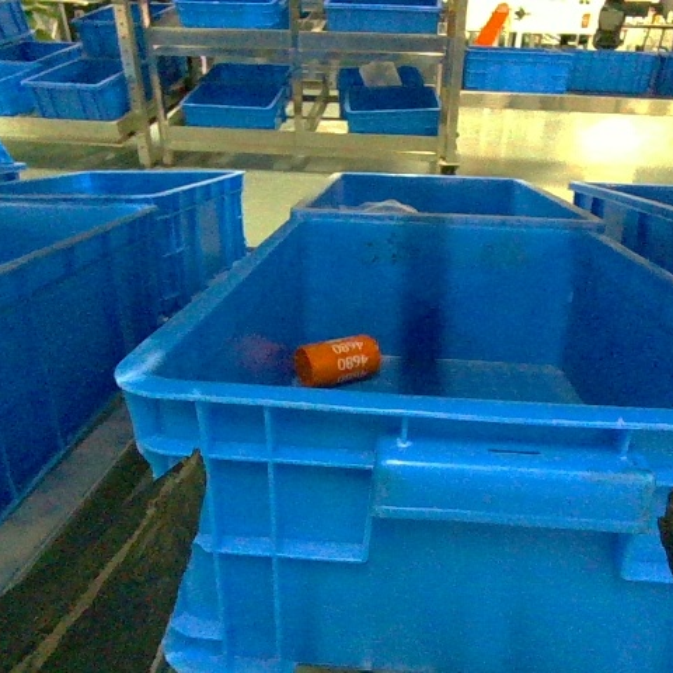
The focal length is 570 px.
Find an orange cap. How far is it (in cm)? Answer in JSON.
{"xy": [340, 361], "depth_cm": 56.8}
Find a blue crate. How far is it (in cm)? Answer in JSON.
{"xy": [558, 379], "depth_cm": 61.9}
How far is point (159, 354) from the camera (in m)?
0.247
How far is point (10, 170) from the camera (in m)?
1.020
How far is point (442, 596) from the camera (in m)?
0.246
